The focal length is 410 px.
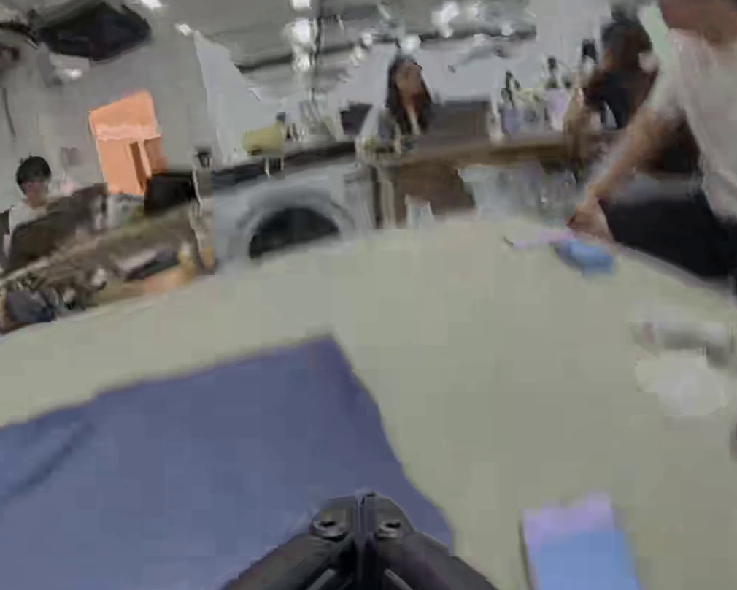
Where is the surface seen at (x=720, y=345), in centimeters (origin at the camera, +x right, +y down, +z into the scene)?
(39.6, 4.9, 35.5)

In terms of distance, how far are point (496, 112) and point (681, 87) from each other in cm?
102.9

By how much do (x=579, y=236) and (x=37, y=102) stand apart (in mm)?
6836

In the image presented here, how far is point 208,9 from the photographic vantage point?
6.16 m

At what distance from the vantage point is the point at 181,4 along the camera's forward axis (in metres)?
5.92

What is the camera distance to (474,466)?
31.8 cm

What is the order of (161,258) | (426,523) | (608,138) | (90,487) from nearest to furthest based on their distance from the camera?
(426,523) < (90,487) < (608,138) < (161,258)

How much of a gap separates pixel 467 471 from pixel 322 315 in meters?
0.41

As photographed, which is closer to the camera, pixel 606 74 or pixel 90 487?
pixel 90 487

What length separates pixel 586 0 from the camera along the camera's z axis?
479.3 cm

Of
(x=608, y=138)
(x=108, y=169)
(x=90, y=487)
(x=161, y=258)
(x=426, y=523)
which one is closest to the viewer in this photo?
(x=426, y=523)

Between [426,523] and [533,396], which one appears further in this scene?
[533,396]

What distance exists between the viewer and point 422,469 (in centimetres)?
32.7

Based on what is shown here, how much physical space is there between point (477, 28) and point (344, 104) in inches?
129.94

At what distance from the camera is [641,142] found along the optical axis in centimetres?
89.4

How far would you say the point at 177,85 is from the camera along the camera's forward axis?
5.31 meters

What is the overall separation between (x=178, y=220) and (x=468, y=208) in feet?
4.52

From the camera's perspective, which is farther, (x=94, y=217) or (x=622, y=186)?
(x=94, y=217)

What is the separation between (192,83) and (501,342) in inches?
255.15

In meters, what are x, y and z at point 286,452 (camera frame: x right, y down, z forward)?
(-0.076, 0.145, 0.360)

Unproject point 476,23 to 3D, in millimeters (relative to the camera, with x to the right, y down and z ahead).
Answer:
(2285, -5690, 7370)

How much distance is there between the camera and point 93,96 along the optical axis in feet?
16.36

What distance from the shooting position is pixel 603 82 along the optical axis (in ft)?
4.00
